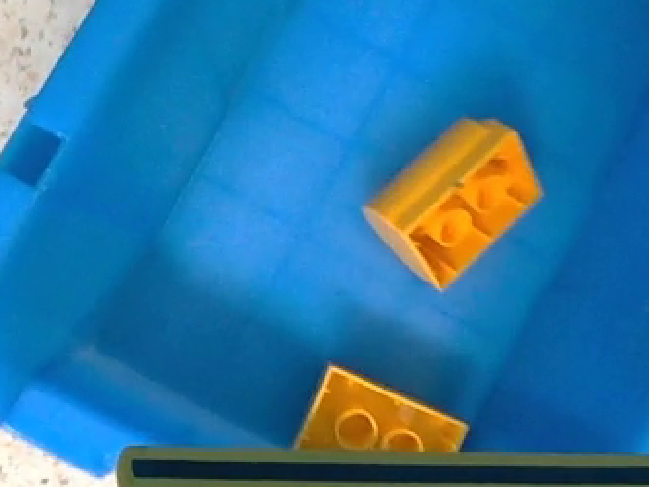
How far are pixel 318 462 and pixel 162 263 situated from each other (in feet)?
0.608

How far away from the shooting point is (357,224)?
263mm

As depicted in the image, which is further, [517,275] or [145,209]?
[517,275]

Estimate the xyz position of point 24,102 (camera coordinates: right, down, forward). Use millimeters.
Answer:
(-100, -47, 264)

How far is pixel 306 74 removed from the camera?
0.265 meters

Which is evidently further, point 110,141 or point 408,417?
point 408,417

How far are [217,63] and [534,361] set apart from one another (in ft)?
0.433

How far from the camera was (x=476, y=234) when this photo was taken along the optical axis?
0.247m

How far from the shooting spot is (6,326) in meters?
0.168

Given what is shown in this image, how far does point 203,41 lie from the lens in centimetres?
19.4

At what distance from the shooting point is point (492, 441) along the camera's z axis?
0.235 metres

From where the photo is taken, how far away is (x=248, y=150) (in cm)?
26.3

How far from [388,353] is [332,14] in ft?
0.390

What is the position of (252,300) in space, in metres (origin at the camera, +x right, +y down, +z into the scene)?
(-0.024, 0.020, 0.259)

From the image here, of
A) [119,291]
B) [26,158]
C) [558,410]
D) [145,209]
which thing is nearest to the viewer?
[26,158]

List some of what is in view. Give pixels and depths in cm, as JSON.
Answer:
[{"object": "orange brick", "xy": [379, 415], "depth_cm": 23.7}]

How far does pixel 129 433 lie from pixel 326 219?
0.323ft

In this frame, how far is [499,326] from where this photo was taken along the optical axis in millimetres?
262
